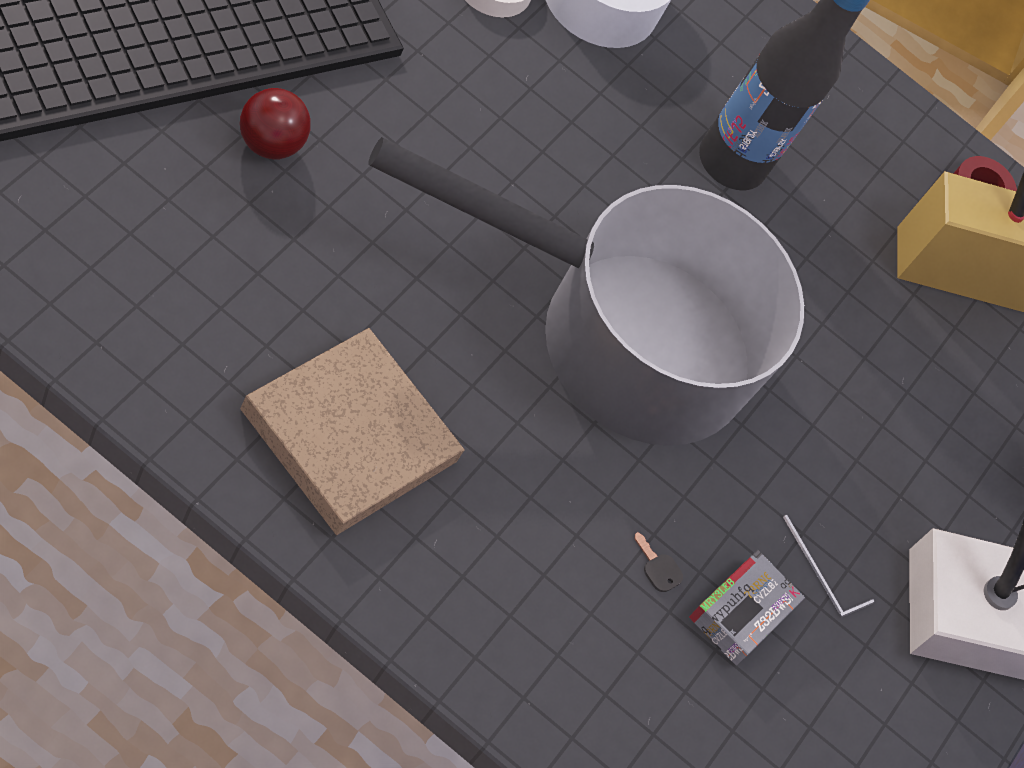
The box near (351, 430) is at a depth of 1.52 metres.
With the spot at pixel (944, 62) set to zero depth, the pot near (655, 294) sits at -1.31 metres.
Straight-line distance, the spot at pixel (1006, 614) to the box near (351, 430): 0.49 metres.
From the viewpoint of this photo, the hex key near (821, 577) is 1.61 metres away.
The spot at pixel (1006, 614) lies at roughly 1.60 metres from the camera.
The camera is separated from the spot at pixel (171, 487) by 1.48 metres.
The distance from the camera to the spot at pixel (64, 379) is 1.50 metres.
